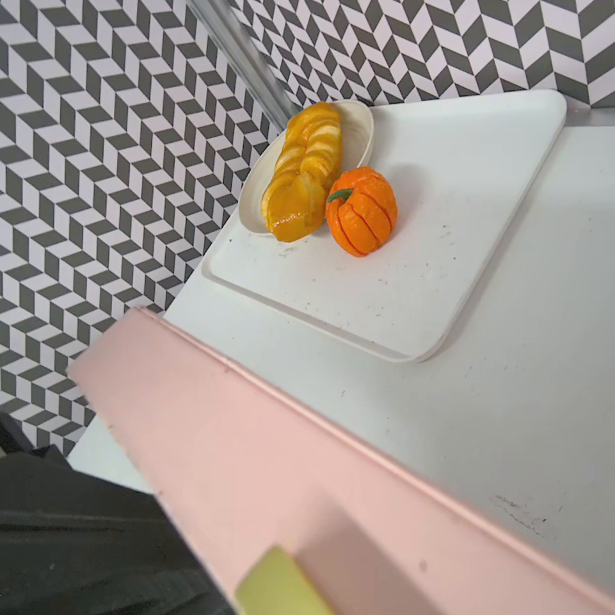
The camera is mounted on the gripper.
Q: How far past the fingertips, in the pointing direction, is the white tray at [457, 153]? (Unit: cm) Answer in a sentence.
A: In the gripper's forward direction, the gap from the tips to the white tray at [457, 153] measures 37.0 centimetres.
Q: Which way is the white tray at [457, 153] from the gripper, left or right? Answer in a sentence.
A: Measured against the claw, the white tray at [457, 153] lies right.
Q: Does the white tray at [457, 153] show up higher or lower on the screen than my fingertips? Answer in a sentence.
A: In the photo, the white tray at [457, 153] appears higher than the fingertips.
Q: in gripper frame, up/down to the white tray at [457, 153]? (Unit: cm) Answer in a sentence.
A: The vertical component of the white tray at [457, 153]'s offset from the gripper axis, in the wrist image, is 4.4 centimetres up.
